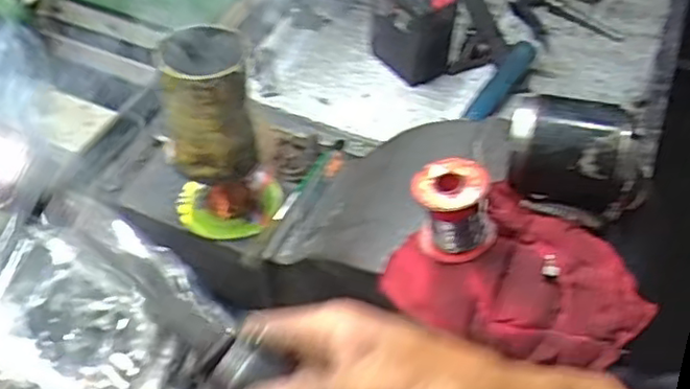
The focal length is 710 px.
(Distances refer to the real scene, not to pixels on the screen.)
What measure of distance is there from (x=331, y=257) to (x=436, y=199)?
117 millimetres

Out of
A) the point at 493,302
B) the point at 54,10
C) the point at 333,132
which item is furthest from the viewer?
the point at 54,10

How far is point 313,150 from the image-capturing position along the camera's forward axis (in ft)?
3.042

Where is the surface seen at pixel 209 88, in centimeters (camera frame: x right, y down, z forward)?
(-10.4, -8.1, 54.6)

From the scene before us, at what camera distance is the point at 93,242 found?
715 millimetres

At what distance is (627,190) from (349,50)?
66.6 cm

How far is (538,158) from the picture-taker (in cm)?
50.1

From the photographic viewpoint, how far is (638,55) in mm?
1126

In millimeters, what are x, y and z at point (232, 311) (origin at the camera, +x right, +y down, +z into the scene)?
(-115, 119, 725)

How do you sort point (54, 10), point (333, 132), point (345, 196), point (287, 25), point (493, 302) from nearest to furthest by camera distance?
point (493, 302) → point (345, 196) → point (333, 132) → point (287, 25) → point (54, 10)

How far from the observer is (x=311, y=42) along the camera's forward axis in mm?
1126

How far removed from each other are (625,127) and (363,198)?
21.6 centimetres

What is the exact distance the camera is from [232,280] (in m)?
0.711

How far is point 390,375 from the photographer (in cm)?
28.4

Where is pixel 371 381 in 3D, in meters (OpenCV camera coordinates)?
(0.010, 0.074, 0.283)

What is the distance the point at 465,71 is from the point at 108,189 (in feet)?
1.762

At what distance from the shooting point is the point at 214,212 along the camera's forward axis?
699mm

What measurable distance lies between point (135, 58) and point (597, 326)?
116.4 centimetres

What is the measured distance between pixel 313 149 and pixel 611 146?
48.7 centimetres

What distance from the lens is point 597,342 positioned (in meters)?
0.471

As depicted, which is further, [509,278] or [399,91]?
[399,91]

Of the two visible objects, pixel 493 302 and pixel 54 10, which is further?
pixel 54 10

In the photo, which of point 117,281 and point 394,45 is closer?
point 117,281
